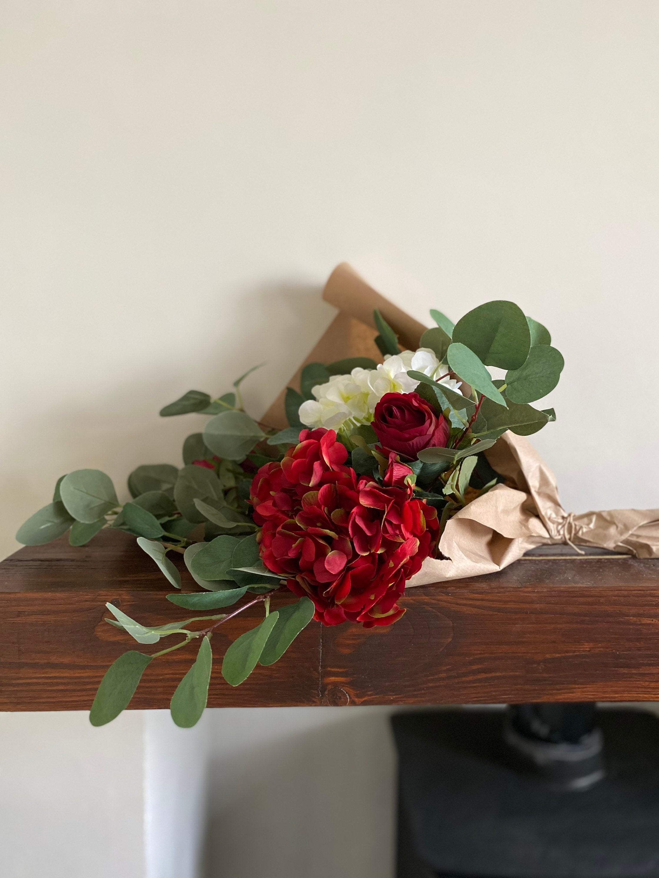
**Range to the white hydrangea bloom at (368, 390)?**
68.1 cm

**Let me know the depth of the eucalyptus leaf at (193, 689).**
56.3 cm

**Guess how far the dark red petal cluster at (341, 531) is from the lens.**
58.3 cm

